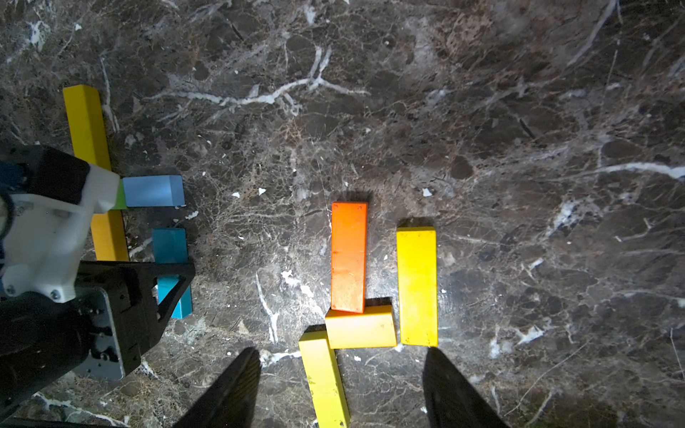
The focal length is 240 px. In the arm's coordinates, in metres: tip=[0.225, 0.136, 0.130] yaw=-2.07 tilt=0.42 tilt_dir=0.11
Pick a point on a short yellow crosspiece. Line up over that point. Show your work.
Short yellow crosspiece: at (359, 327)
Where the gripper would land: (374, 262)
Gap right in the image ~ -0.010 m
Gap up in the image ~ -0.051 m
Image right, in the arm's axes = (cos(yaw), sin(yaw)) = (cos(-2.07), sin(-2.07)) = (-0.479, -0.878)
Image up, in the arm's axes = (-sin(yaw), cos(yaw)) = (0.878, -0.479)
Move = gap right * image right + gap up * image up = -0.010 * (-0.479, -0.878) + (-0.051) * (0.878, -0.479) = (-0.040, 0.033) m
Goal = tip + move = (0.225, 0.136) + (-0.040, 0.033) = (0.185, 0.169) m
Length of the move = sqrt((-0.040)**2 + 0.033**2) = 0.052 m
Lined up already (within 0.02 m)? 0.052 >= 0.02, so no
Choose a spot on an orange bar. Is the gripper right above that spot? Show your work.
Orange bar: at (348, 255)
Where the gripper would land: (374, 262)
Gap right in the image ~ -0.020 m
Gap up in the image ~ 0.007 m
Image right, in the arm's axes = (cos(yaw), sin(yaw)) = (cos(-2.07), sin(-2.07)) = (-0.479, -0.878)
Image up, in the arm's axes = (-sin(yaw), cos(yaw)) = (0.878, -0.479)
Move = gap right * image right + gap up * image up = -0.020 * (-0.479, -0.878) + 0.007 * (0.878, -0.479) = (0.016, 0.014) m
Goal = tip + move = (0.225, 0.136) + (0.016, 0.014) = (0.241, 0.150) m
Length of the move = sqrt(0.016**2 + 0.014**2) = 0.021 m
Lined up (within 0.02 m)? 0.021 >= 0.02, so no
